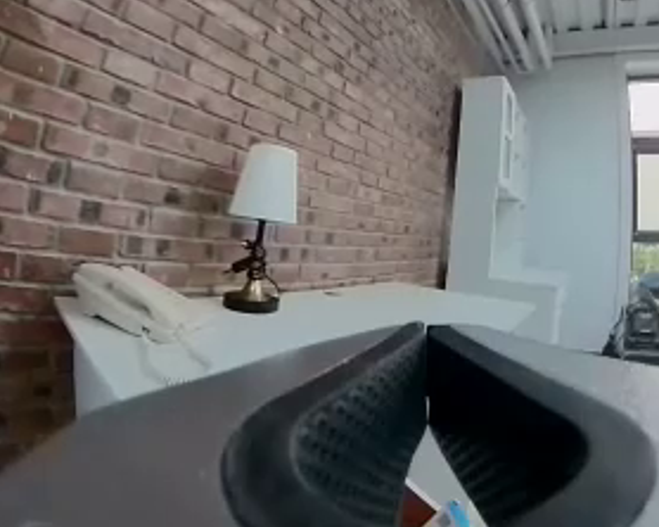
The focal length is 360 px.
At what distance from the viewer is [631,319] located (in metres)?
1.588

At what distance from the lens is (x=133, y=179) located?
72.7cm

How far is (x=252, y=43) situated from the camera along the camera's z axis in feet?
2.761

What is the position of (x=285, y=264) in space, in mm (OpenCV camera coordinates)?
(-130, 5, 1103)

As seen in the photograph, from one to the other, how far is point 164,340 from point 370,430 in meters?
0.551

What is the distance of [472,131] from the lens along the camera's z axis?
1.774m

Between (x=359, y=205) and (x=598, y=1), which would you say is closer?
(x=359, y=205)

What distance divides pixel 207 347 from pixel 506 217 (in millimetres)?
2222

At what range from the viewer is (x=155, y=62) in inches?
26.88

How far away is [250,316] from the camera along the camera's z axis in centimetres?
81.5

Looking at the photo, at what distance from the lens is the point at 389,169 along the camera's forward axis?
4.770 ft

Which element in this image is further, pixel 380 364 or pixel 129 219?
pixel 129 219

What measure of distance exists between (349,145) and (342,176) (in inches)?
4.61

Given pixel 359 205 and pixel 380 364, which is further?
pixel 359 205

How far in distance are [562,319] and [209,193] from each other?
2.757 meters

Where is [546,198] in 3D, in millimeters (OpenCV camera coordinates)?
(1750, -461, 2535)

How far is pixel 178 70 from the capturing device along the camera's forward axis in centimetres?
72.7

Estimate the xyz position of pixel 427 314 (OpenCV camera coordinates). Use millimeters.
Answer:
(271, 151, 1013)

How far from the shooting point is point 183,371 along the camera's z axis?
1.598ft

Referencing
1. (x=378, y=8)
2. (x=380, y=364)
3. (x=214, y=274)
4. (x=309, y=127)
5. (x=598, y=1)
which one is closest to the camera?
(x=380, y=364)

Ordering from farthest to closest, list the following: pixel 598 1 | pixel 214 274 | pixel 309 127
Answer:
pixel 598 1 > pixel 309 127 > pixel 214 274

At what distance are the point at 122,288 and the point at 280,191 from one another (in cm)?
38.4

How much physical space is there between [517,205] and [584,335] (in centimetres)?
123.9
